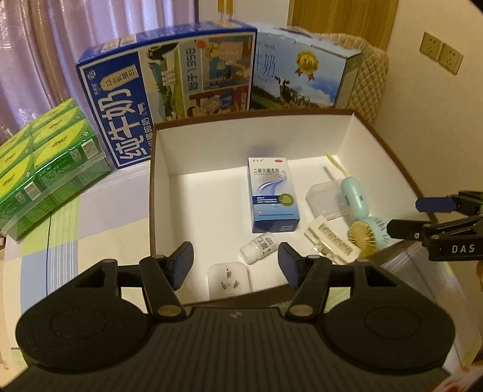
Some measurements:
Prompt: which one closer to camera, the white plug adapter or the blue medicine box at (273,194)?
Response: the white plug adapter

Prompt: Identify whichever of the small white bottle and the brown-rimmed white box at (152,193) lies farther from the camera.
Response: the small white bottle

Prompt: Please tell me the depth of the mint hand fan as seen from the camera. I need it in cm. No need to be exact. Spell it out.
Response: twenty-eight centimetres

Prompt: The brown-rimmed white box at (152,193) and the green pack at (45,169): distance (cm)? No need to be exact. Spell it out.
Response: twenty-three centimetres

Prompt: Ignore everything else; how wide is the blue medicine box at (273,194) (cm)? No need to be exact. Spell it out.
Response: seven centimetres

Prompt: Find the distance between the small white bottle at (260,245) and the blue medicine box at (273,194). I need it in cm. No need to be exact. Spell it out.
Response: eight centimetres

